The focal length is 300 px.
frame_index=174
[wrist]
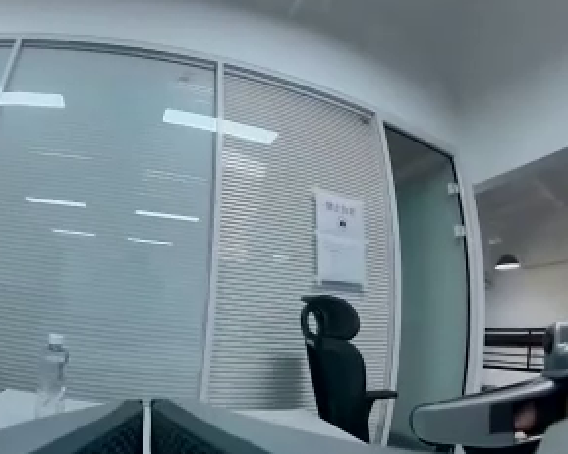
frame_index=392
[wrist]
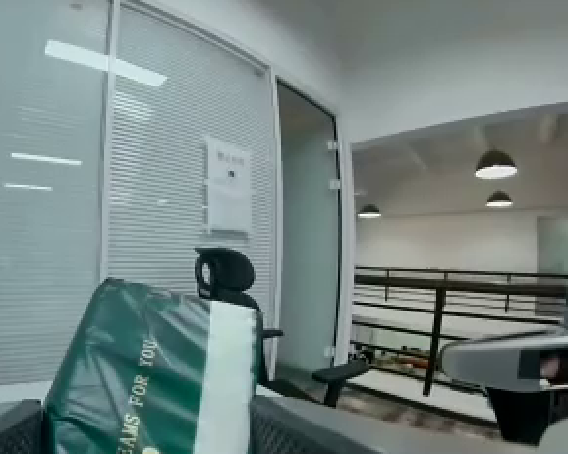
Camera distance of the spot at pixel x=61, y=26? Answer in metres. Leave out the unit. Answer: 0.87
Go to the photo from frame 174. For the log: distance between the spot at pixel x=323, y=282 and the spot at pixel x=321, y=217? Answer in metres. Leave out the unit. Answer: 0.32
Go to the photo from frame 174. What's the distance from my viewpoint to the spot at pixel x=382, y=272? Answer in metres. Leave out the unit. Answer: 1.74
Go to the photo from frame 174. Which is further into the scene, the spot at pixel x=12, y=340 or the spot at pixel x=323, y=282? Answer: spot at pixel x=323, y=282
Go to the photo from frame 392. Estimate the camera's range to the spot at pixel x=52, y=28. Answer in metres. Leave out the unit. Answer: 0.83
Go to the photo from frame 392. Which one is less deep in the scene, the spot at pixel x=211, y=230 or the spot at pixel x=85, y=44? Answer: spot at pixel x=85, y=44
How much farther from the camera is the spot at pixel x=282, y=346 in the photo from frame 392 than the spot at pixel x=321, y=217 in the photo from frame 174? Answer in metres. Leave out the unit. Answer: 0.91
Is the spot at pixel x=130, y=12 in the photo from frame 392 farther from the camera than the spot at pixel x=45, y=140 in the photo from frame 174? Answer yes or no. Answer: Yes.
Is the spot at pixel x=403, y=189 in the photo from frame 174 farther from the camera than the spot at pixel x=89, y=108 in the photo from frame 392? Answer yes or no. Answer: Yes.
